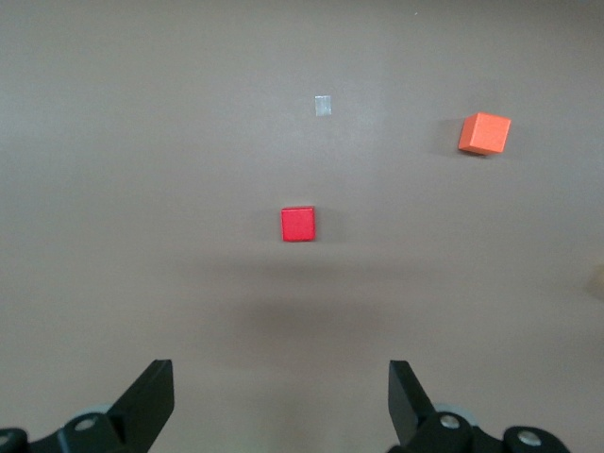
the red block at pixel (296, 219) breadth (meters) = 0.049
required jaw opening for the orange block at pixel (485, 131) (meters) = 0.063
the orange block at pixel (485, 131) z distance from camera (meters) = 0.522
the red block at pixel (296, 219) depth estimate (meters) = 0.546
